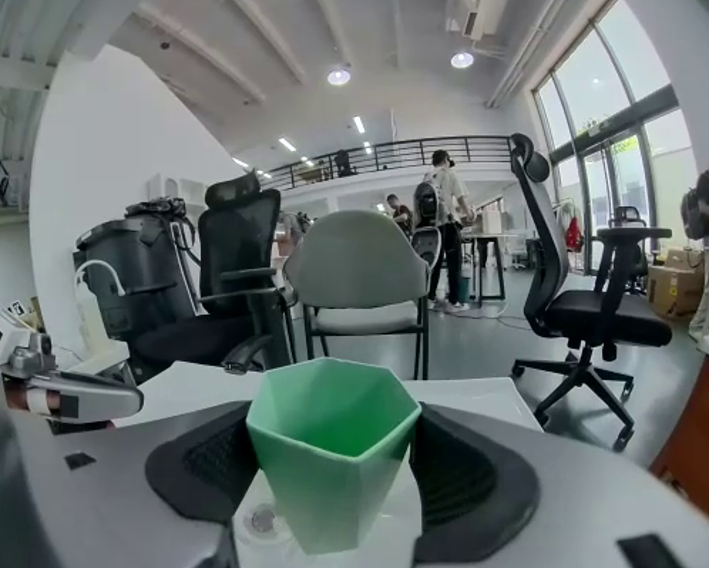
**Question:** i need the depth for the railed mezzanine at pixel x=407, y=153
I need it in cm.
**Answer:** Depth: 523.5 cm.

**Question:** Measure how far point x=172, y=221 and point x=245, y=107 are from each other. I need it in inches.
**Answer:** About 227.2 in apart.

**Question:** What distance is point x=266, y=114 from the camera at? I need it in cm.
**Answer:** I'd say 465.1 cm.

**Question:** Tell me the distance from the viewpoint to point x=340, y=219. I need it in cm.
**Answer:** I'd say 53.6 cm.

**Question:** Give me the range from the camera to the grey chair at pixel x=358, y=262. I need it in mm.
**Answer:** 587 mm or so.

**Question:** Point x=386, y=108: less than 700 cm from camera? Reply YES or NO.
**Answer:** YES

